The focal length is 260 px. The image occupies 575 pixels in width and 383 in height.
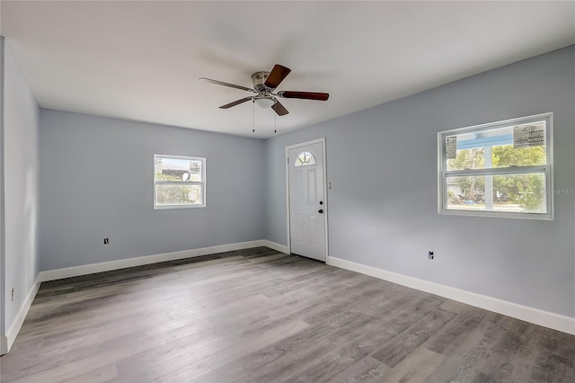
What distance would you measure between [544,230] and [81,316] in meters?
4.69

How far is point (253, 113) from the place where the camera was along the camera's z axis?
407cm

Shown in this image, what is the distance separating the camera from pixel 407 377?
178 centimetres

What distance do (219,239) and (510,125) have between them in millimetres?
4975

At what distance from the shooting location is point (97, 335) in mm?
2303

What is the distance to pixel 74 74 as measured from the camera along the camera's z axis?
2693mm

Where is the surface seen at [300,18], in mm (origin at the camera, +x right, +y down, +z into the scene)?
(96, -1280, 1888)

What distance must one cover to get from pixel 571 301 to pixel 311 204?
344 centimetres

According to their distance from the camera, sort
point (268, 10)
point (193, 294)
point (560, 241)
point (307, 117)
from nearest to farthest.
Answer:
point (268, 10)
point (560, 241)
point (193, 294)
point (307, 117)

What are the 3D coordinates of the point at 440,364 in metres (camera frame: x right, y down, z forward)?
(1.15, 1.29, 1.91)

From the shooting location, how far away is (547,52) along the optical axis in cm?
238

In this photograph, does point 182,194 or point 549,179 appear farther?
point 182,194

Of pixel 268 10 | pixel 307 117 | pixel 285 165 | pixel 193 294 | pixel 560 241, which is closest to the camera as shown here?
pixel 268 10

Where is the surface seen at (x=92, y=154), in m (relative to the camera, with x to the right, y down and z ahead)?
(-3.13, -0.60, 4.11)

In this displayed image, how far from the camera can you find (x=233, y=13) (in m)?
1.82

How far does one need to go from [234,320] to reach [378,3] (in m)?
2.95

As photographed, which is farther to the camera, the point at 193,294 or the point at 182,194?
the point at 182,194

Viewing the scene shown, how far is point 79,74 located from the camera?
2693 millimetres

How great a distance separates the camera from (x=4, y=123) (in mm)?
2061

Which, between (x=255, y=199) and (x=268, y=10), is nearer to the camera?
(x=268, y=10)

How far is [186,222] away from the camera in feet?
16.4

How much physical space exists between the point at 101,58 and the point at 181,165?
109 inches

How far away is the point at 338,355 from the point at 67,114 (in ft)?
16.0
